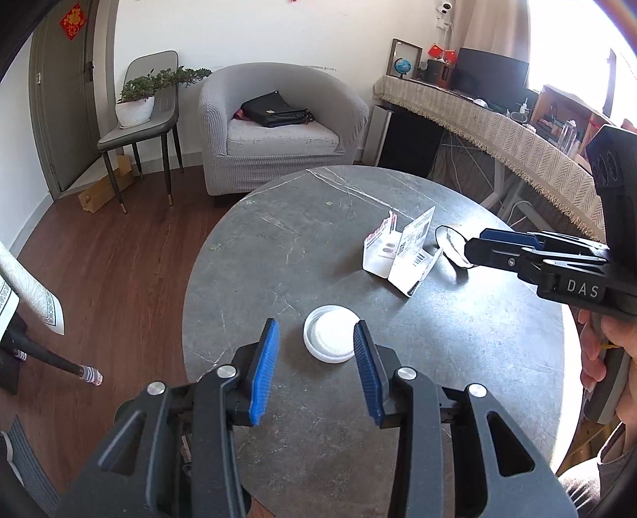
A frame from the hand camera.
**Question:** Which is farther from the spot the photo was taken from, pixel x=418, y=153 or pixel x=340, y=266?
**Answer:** Pixel x=418, y=153

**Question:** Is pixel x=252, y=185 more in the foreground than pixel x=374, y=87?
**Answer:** Yes

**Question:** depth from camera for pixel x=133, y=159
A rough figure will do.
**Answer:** ~1175 millimetres

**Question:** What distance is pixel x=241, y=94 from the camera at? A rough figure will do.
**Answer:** ~1033 millimetres

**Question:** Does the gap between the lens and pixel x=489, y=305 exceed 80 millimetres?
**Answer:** Yes

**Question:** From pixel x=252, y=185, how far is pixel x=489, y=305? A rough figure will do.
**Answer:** ~1000 millimetres

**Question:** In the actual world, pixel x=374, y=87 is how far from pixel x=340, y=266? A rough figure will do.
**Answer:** ~1673 millimetres

